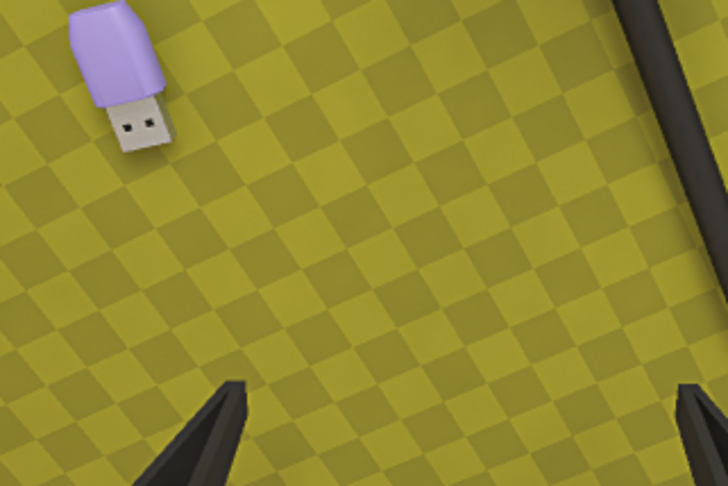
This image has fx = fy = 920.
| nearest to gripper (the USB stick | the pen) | pen |
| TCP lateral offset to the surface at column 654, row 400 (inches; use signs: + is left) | -2.0 |
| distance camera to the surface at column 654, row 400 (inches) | 9.8 |
